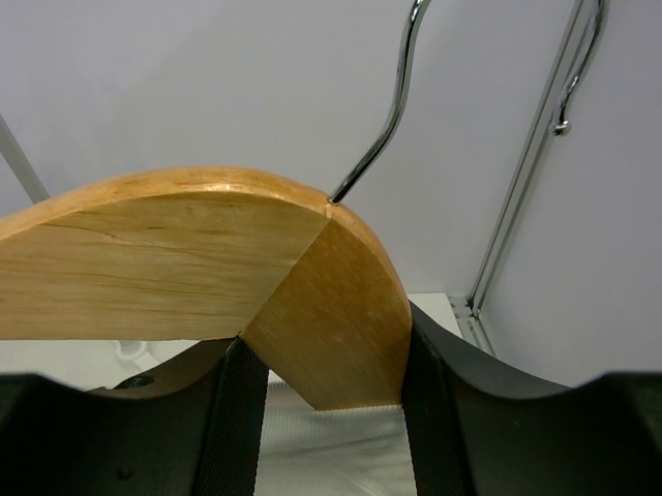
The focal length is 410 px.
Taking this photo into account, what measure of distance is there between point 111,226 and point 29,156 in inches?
28.56

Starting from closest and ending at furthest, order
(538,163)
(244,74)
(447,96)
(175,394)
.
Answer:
1. (175,394)
2. (244,74)
3. (447,96)
4. (538,163)

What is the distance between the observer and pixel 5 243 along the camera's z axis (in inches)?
2.90

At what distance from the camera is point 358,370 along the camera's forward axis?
11.5cm

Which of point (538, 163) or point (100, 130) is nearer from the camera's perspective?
point (100, 130)

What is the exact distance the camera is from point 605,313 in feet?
1.79

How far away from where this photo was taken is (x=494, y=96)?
63.1 cm

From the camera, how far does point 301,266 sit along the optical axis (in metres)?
0.09

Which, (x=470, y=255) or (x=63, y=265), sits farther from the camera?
(x=470, y=255)

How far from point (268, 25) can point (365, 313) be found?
554 mm

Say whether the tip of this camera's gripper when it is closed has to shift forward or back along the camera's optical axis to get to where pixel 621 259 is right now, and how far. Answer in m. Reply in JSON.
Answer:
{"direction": "forward", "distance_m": 0.369}

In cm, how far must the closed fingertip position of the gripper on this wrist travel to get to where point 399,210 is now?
62.9

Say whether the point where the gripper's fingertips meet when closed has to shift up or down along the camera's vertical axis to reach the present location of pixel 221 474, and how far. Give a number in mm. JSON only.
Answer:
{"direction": "down", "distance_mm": 26}

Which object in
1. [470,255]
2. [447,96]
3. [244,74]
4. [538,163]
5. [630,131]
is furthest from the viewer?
[470,255]

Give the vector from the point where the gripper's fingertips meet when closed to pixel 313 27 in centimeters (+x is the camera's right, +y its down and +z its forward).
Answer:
(-2.7, -32.7, 40.0)

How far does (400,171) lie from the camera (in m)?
0.70

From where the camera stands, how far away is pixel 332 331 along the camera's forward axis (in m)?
0.10

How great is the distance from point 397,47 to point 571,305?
466 millimetres

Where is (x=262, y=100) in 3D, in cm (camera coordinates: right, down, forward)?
(-11.0, -22.9, 60.8)

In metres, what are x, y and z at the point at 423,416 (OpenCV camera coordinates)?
(0.021, 0.040, 0.098)

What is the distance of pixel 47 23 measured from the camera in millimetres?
520

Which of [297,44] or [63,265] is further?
[297,44]

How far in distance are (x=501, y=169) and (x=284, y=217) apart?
71.9 cm

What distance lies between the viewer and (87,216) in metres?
0.07

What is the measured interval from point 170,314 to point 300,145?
599mm

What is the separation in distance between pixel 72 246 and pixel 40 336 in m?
0.03

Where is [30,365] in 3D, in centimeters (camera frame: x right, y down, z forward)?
(-55.8, 20.7, 73.3)
